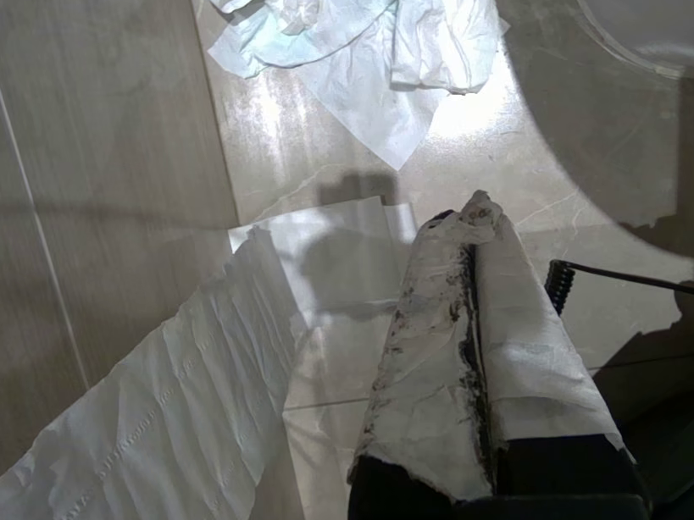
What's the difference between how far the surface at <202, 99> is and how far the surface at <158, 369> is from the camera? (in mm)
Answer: 316
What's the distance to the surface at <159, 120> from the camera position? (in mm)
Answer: 449
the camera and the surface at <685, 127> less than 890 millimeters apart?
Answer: yes
